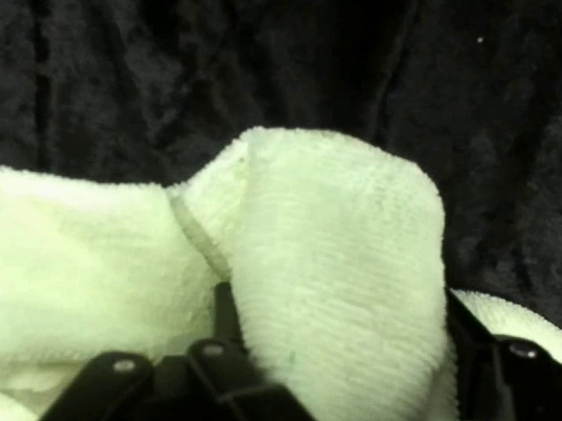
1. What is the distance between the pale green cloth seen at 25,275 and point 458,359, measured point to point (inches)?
It's about 4.3 in.
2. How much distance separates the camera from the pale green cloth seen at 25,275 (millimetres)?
That's 136 mm.
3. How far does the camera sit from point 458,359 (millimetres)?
144 mm from the camera.
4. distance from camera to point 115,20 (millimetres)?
I'd say 154 mm.
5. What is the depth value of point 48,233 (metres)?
Maybe 0.139 m.
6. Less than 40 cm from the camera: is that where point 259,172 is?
yes
